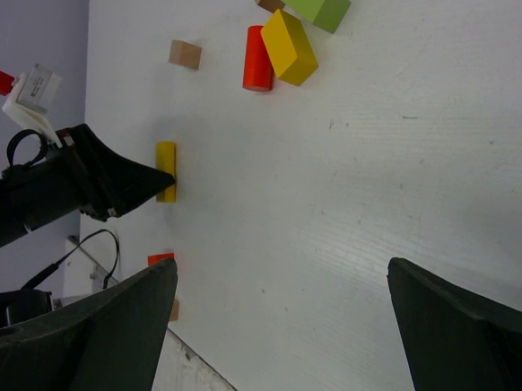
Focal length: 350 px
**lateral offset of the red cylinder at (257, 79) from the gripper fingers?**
Left by 2.4 cm.

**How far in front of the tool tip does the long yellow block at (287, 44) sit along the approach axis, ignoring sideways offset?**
18.2 cm.

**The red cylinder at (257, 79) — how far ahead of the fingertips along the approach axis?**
19.4 cm.

